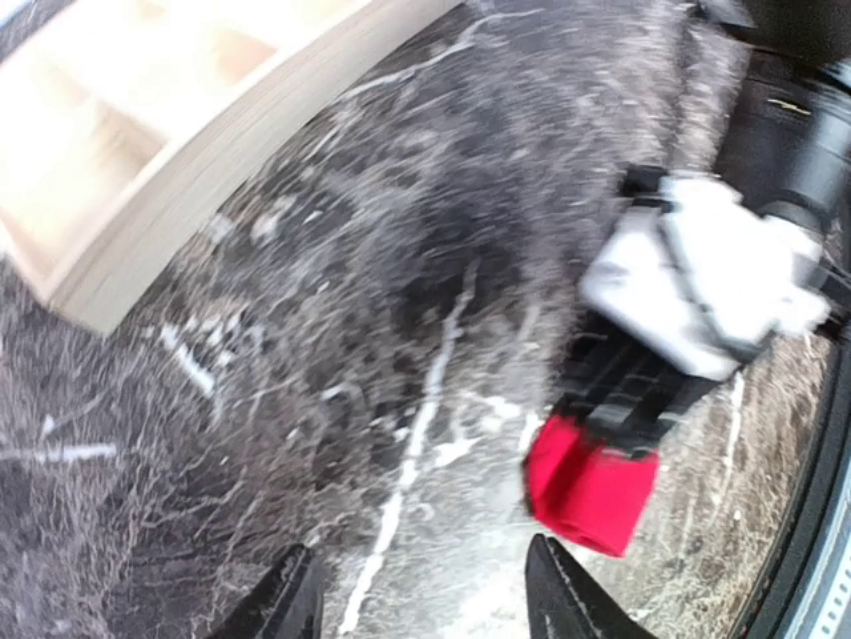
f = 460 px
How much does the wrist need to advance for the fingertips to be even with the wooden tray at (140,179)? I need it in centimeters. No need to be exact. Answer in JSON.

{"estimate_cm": 9}

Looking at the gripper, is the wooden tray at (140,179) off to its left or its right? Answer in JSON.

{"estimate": "left"}

